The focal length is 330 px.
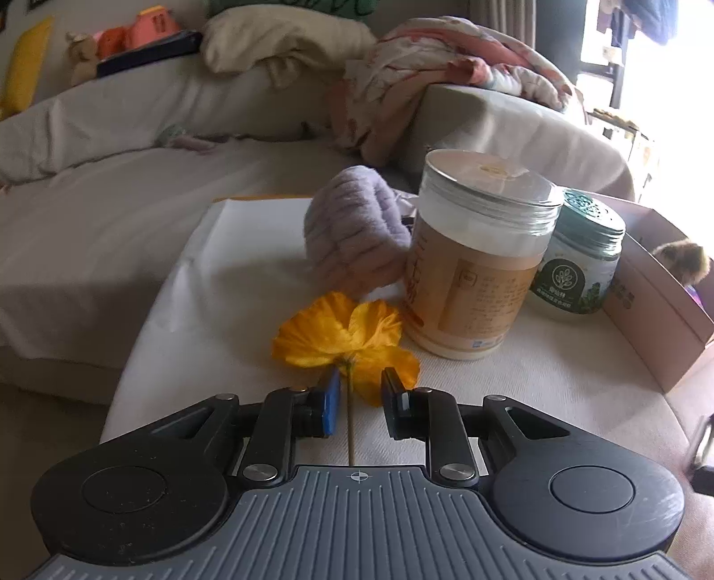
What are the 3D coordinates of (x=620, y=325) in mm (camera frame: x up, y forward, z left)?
(-24, 213, -214)

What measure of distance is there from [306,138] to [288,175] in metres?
0.295

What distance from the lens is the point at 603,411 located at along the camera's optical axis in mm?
156

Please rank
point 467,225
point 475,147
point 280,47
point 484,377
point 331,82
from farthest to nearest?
point 331,82
point 280,47
point 475,147
point 484,377
point 467,225

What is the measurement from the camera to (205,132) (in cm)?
76.4

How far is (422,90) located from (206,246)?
0.452 metres

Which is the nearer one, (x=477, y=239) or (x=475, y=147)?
(x=477, y=239)

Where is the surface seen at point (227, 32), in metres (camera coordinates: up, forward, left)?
(0.653, 0.587, 0.327)

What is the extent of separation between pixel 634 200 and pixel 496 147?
0.239 m

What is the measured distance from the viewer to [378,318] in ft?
0.514

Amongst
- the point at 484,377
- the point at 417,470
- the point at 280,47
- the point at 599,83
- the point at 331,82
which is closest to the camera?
the point at 417,470

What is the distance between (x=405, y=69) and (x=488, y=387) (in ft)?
1.899

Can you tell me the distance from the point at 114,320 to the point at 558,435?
0.508 meters

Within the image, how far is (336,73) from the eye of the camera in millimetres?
704

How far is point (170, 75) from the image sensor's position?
656 mm

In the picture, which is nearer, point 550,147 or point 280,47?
point 550,147

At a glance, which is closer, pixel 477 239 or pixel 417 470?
pixel 417 470

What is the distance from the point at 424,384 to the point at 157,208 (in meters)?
0.487

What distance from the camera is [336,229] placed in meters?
0.194

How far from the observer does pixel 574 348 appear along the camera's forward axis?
196mm

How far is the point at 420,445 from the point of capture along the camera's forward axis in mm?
144

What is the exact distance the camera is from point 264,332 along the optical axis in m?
0.190

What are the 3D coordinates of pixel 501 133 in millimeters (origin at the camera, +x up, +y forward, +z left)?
(180, 315, -157)
